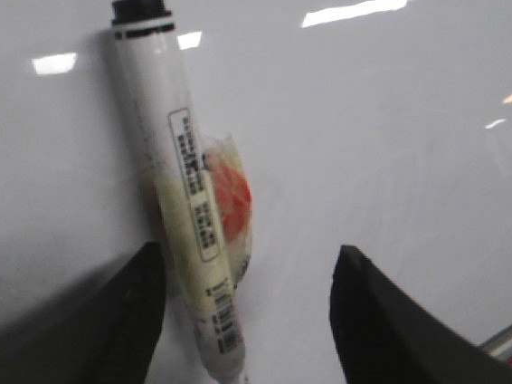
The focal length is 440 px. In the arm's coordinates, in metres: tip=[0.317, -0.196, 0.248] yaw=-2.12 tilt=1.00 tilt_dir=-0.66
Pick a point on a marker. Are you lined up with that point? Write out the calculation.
Marker: pixel (175, 185)
Spot straight below the gripper: (235, 301)
Offset right in the image ≈ -0.022 m
Offset up in the image ≈ 0.019 m
Image right, in the arm's axes = (cos(yaw), sin(yaw)) = (cos(-2.12), sin(-2.12)) = (-0.522, -0.853)
Image up, in the arm's axes = (-sin(yaw), cos(yaw)) = (0.853, -0.522)
Move = offset right * image right + offset up * image up = -0.022 * (-0.522, -0.853) + 0.019 * (0.853, -0.522) = (0.028, 0.009) m
Target = tip + move = (0.317, -0.196) + (0.028, 0.009) = (0.345, -0.187) m
Distance to move = sqrt(0.028^2 + 0.009^2) = 0.029 m
Lined up (within 0.02 m)? 0.029 >= 0.02, so no
